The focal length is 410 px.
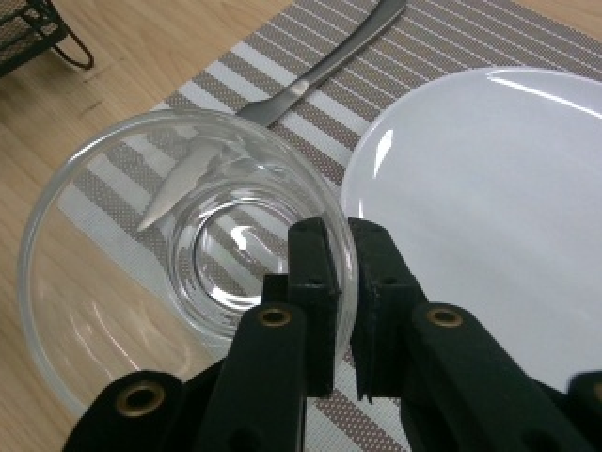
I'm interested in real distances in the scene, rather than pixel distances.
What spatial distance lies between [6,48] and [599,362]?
317mm

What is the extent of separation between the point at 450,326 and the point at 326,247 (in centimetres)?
3.4

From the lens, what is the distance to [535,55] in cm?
25.9

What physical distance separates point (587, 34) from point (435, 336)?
29.7 centimetres

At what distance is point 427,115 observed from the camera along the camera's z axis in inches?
8.80

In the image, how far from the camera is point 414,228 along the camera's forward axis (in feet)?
0.663

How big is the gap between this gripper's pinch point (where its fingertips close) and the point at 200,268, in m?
0.075

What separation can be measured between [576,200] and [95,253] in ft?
0.799

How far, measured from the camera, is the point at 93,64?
257mm

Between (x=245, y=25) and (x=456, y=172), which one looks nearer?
(x=456, y=172)

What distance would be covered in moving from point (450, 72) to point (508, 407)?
243mm

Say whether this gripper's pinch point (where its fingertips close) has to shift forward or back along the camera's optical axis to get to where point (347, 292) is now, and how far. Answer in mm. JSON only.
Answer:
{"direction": "back", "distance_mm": 20}

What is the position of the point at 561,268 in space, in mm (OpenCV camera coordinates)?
(123, 20, 193)

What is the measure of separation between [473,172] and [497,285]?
0.203 ft

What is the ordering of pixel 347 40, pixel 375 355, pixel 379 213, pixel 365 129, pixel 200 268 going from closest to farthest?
pixel 375 355, pixel 200 268, pixel 379 213, pixel 365 129, pixel 347 40

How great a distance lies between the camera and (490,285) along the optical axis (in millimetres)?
190

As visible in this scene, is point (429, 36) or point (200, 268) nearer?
point (200, 268)

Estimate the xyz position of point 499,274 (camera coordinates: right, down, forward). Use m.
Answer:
(0.093, 0.023, 0.192)

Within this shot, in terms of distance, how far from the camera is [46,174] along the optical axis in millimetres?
224

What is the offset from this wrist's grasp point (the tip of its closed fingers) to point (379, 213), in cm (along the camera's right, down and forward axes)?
(3.0, -1.2, 8.8)

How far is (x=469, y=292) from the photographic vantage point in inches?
7.40

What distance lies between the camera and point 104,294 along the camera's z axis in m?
0.191

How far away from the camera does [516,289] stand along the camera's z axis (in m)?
0.189

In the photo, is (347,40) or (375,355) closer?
(375,355)

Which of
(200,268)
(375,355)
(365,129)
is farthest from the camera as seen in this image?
(365,129)

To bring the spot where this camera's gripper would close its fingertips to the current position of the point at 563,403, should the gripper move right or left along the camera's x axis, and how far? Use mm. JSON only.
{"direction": "right", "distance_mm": 30}

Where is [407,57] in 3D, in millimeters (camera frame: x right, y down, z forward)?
(67, -107, 259)
